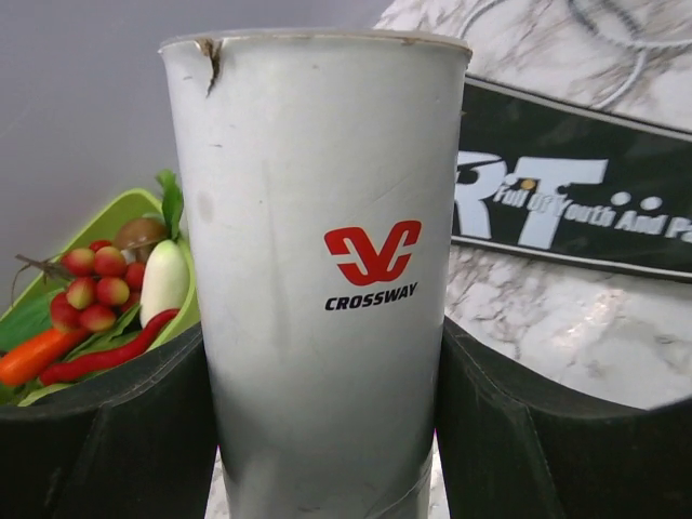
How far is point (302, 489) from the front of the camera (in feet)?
0.32

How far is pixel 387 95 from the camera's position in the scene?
0.07m

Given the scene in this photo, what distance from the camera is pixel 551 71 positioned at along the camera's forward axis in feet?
1.64

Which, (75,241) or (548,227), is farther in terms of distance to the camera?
(75,241)

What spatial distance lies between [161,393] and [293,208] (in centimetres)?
4.7

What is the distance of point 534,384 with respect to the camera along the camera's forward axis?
82 millimetres

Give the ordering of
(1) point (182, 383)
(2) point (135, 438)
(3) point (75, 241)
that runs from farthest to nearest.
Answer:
(3) point (75, 241) → (1) point (182, 383) → (2) point (135, 438)

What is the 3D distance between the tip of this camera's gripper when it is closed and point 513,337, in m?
0.31

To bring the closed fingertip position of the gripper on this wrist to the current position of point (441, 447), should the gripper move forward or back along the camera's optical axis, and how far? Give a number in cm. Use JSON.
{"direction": "back", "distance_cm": 3.2}

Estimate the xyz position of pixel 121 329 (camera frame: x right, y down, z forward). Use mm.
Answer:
(-294, 84, 544)

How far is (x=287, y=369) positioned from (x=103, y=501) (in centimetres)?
3.8

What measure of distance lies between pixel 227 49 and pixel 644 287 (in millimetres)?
423

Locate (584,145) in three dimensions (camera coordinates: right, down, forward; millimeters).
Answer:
(237, -120, 422)

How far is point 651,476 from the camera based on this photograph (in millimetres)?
41

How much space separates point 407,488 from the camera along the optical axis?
10.9 cm

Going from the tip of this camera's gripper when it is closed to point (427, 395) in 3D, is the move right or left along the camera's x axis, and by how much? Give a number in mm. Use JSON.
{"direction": "right", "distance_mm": 26}

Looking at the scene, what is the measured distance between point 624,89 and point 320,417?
0.52 m

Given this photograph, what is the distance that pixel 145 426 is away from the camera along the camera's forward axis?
0.08 metres

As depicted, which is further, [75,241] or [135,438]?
[75,241]

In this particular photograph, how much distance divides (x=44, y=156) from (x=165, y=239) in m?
0.18

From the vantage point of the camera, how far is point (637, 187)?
381mm

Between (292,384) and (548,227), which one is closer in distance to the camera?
(292,384)

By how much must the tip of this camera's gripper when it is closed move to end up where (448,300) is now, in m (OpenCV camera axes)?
(0.111, 0.019, 0.299)

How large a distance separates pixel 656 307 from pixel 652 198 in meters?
0.10

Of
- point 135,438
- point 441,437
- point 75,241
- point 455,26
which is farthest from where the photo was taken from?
point 75,241

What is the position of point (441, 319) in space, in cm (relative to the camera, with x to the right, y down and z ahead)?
(2.4, 1.4, 10.8)

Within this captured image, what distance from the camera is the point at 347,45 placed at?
0.07m
